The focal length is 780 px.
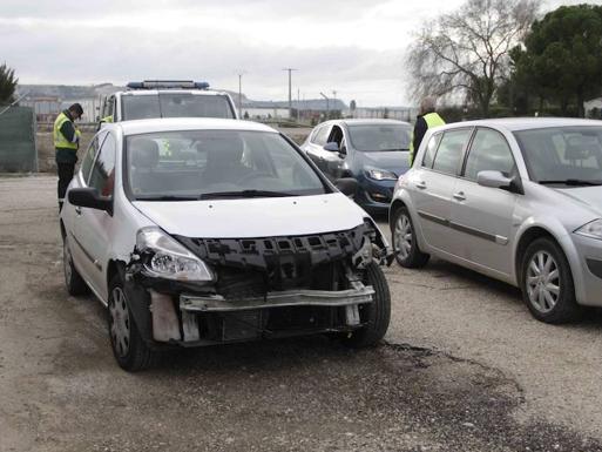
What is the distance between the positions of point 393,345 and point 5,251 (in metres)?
5.77

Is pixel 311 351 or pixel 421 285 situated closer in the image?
pixel 311 351

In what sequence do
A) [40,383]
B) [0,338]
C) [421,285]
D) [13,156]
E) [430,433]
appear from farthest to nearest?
[13,156] > [421,285] > [0,338] > [40,383] > [430,433]

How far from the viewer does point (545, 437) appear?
392 centimetres

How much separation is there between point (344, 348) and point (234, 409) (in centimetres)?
125

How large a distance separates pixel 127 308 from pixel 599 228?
333 centimetres

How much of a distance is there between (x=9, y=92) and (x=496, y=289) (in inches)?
1439

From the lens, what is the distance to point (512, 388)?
4.62m

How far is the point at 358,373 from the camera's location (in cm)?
491

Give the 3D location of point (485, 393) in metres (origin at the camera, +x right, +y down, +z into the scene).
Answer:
(1.08, 0.98, 4.54)

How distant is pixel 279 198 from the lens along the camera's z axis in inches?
213

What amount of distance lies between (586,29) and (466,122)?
46.1 m

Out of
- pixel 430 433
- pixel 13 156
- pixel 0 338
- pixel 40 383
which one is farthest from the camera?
pixel 13 156

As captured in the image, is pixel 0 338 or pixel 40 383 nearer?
pixel 40 383

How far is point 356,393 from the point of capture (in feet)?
15.0

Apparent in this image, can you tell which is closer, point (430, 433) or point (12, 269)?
point (430, 433)

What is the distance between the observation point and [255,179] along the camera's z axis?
571cm

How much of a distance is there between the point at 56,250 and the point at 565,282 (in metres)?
6.24

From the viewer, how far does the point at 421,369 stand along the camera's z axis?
4988 mm

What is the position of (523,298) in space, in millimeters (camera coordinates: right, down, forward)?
(1824, 595, 6336)

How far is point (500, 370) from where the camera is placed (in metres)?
4.92

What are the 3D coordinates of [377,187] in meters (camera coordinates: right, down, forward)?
(1.14, -0.58, 11.64)

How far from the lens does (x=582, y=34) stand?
4909 cm
